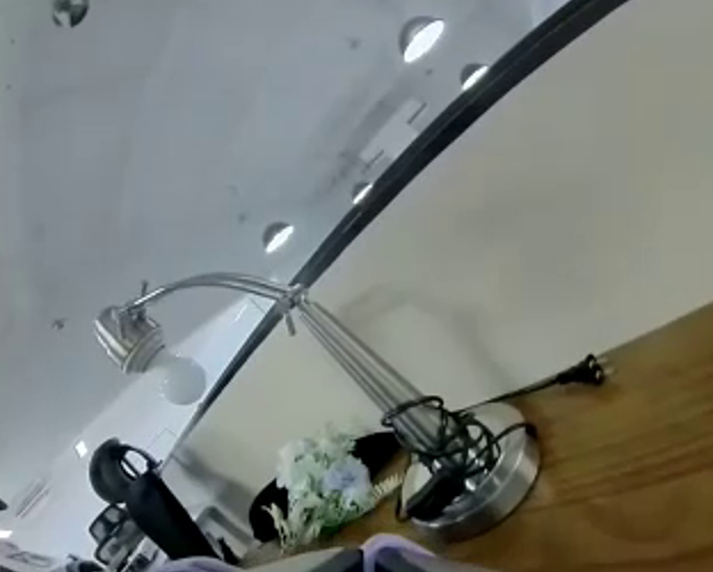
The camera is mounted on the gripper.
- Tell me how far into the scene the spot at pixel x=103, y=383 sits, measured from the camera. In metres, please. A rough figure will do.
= 3.82
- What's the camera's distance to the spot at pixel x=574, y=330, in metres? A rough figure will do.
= 0.30
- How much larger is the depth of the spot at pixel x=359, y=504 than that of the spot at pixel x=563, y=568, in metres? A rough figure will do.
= 0.21
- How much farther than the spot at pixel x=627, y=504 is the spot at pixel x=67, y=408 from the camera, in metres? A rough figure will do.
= 3.23
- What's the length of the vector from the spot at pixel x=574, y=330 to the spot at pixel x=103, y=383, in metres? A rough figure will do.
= 5.08
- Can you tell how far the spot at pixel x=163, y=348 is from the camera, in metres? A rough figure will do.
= 0.31
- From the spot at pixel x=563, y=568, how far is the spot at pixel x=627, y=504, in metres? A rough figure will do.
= 0.06
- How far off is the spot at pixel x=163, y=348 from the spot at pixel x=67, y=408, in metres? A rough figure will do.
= 4.75
